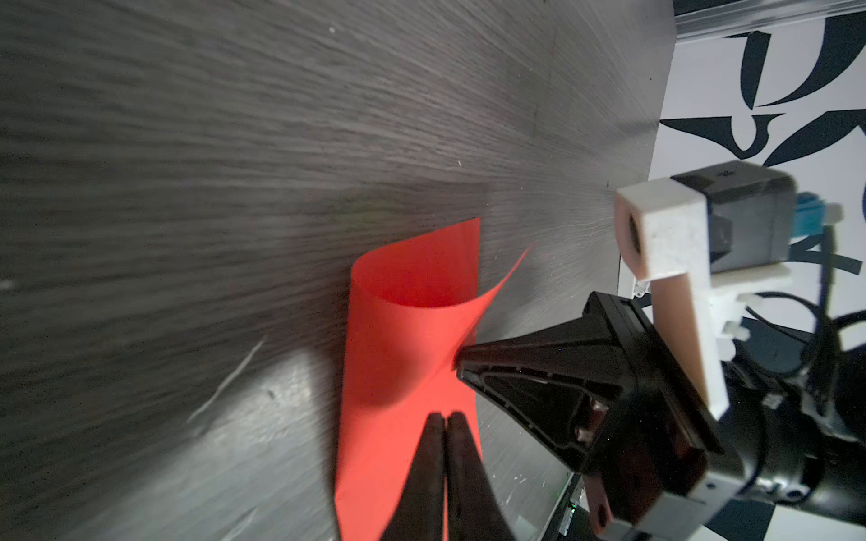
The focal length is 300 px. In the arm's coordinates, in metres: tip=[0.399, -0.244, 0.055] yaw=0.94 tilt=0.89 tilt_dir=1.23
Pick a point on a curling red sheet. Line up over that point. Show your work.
Curling red sheet: at (401, 386)
Going straight down, the gripper lands at: (371, 388)
Offset right in the picture: about 0.013 m
Offset up in the picture: about -0.006 m
Picture right, in the arm's axes = (cos(yaw), sin(yaw)) = (cos(0.94), sin(0.94)) = (0.590, 0.808)
Picture up, in the arm's axes = (-sin(yaw), cos(yaw)) = (-0.808, 0.590)
Move = offset right * picture right + offset up * picture up = 0.013 * (0.590, 0.808) + (-0.006) * (-0.808, 0.590) = (0.013, 0.007) m
New position = tip + move = (0.399, -0.244) + (0.013, 0.007) = (0.412, -0.237) m
Distance to move = sqrt(0.013^2 + 0.007^2) = 0.015 m
Lined up already (within 0.02 m)? 0.015 < 0.02, so yes
